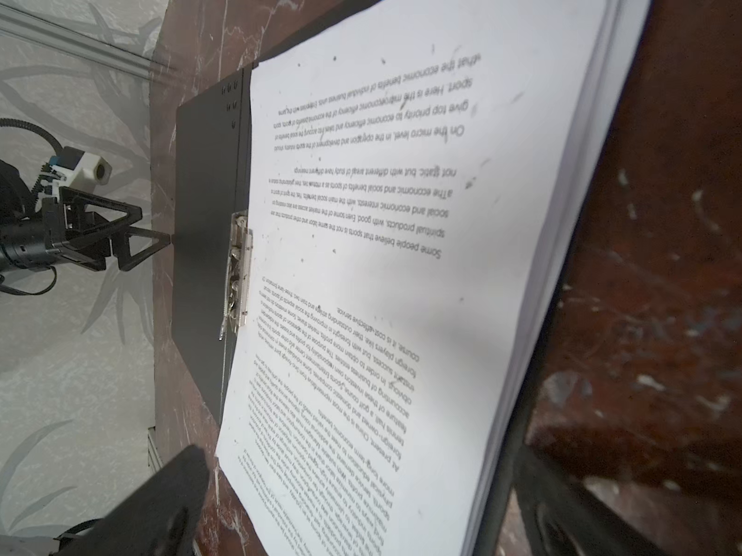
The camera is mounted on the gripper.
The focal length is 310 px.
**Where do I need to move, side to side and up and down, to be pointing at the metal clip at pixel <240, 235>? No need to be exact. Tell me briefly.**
About 9 centimeters left and 0 centimeters up.

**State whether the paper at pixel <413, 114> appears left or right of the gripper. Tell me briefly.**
My answer: right.

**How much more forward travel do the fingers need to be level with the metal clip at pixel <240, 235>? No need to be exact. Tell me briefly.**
Around 18 centimeters forward.

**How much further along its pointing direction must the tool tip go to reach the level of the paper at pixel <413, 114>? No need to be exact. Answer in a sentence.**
It's 7 centimeters.

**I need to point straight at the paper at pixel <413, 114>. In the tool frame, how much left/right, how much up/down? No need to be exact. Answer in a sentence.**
It's 2 centimeters right and 9 centimeters up.

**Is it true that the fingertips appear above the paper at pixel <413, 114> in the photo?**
No.

